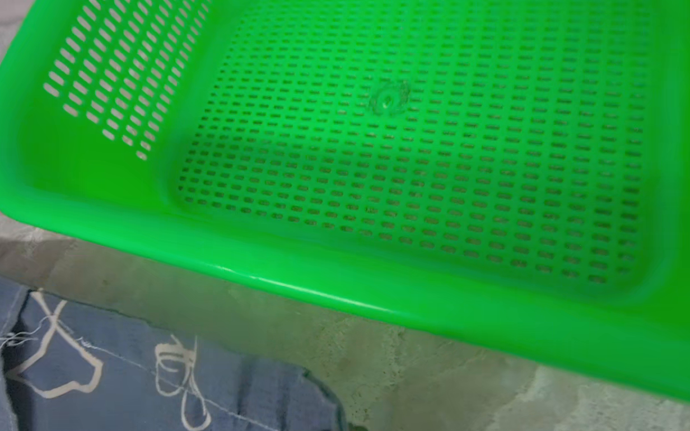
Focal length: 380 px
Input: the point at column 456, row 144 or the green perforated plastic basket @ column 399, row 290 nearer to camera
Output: The green perforated plastic basket @ column 399, row 290.
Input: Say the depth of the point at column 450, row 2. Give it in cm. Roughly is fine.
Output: 26 cm.
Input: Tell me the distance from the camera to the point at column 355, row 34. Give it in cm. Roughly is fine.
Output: 27 cm.
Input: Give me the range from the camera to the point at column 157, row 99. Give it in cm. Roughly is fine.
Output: 27 cm.
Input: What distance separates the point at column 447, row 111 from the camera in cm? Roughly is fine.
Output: 23 cm.
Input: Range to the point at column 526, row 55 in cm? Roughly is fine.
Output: 23 cm.
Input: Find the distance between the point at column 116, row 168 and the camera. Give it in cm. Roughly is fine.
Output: 24 cm.
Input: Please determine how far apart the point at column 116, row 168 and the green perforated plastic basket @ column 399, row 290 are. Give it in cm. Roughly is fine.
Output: 22 cm.
